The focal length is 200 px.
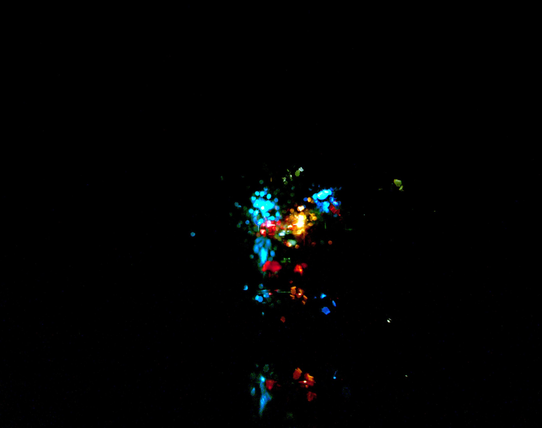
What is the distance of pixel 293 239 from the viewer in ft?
30.1

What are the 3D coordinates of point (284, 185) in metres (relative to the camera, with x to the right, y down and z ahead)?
(2.01, -5.54, 41.59)

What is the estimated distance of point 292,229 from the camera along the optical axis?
9.17 m

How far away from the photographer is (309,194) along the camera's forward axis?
40.6 m

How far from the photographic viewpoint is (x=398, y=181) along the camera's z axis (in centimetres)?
653

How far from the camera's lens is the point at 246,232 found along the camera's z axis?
17827mm

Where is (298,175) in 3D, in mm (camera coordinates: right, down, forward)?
(4872, -7563, 41386)

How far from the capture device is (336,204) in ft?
153

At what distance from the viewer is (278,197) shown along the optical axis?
41.8m

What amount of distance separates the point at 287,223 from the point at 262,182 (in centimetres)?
3398

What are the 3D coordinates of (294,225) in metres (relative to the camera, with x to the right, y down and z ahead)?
(0.88, 0.58, 9.24)

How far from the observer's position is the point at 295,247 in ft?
29.8

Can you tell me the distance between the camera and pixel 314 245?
9.21m

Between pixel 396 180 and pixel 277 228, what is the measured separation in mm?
5034

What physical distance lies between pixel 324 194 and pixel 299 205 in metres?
5.41
